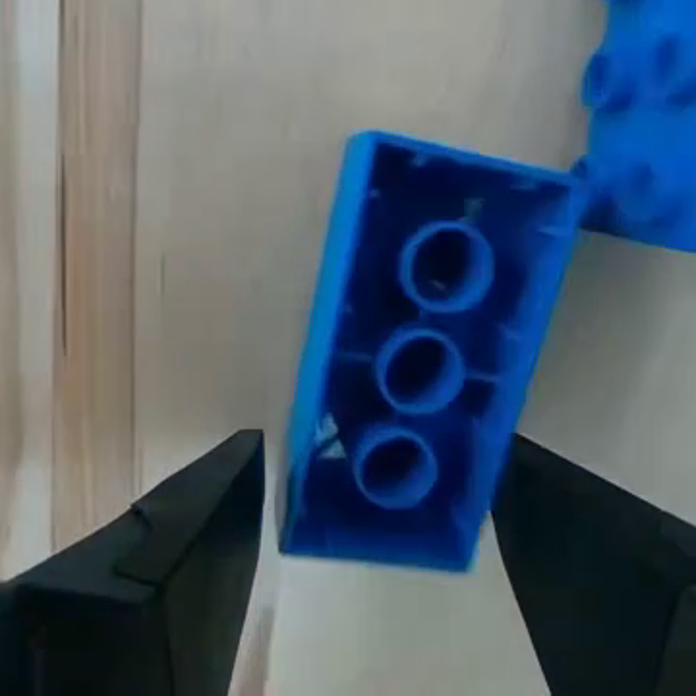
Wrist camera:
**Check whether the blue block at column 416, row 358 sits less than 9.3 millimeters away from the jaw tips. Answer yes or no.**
no

